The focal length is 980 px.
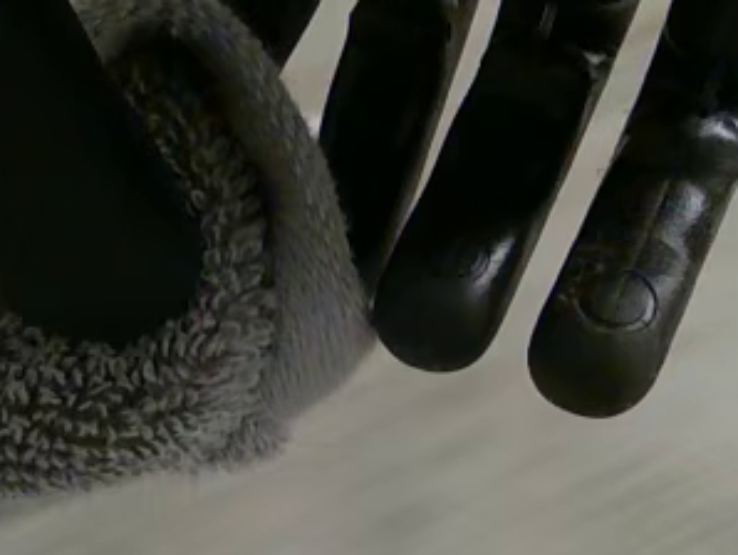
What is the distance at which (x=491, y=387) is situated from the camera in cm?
59.4

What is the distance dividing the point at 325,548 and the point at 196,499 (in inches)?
3.25

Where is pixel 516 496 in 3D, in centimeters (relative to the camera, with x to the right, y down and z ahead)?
(8.6, 12.9, 57.2)

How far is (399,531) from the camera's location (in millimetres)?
566

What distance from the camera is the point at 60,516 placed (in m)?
0.565

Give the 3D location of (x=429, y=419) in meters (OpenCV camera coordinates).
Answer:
(0.036, 0.086, 0.588)

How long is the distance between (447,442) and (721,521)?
0.535 feet

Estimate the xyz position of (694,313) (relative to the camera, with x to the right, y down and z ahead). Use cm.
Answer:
(19.4, 2.3, 60.2)

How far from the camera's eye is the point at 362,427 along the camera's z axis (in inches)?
23.06

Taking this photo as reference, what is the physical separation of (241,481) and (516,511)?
16.3 cm

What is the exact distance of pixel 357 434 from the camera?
22.99 inches

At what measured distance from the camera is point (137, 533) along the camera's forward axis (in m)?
0.563

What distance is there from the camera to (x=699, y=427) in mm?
583

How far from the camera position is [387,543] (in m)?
0.563

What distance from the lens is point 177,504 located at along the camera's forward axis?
569mm
